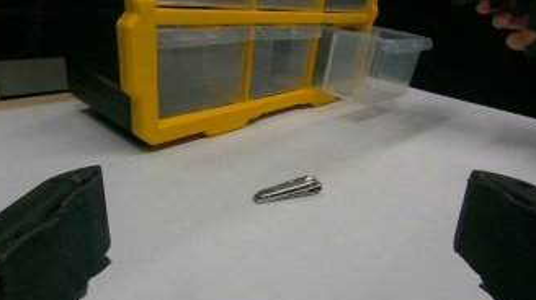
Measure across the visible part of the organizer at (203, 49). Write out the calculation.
Physical size ≈ 41.7 cm
Opposite edges: (66, 58), (415, 58)
Size in pixels = 415 − 66 = 349 px
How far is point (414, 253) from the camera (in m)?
0.230
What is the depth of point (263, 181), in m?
0.297
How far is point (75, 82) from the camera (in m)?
0.370
